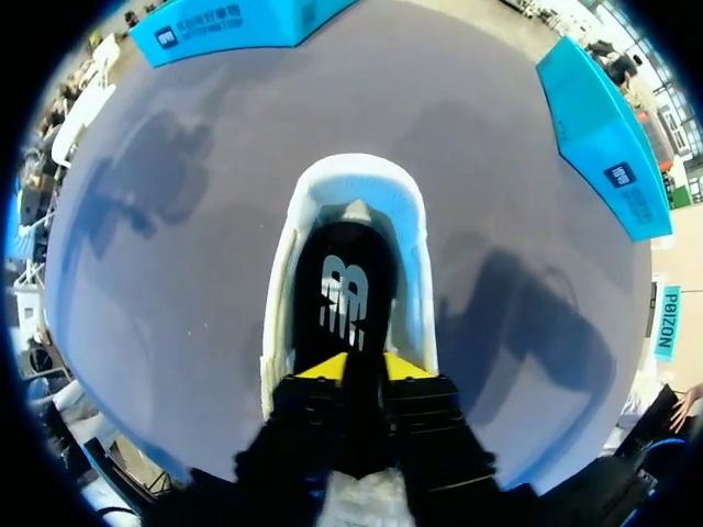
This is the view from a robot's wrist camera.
The range from the camera to the spot at [437, 121] is twenty centimetres.
The estimated depth of the spot at [469, 312] from the camera is nineteen centimetres.
The distance from the camera to the spot at [236, 368] is sixteen centimetres.
Measured point to point, the spot at [555, 292] and the spot at [469, 312] are thirteen centimetres apart.
The estimated depth of the spot at [555, 292] from the camera is twenty-one centimetres.
From the viewpoint of this photo, the spot at [194, 138] is seventeen centimetres away.
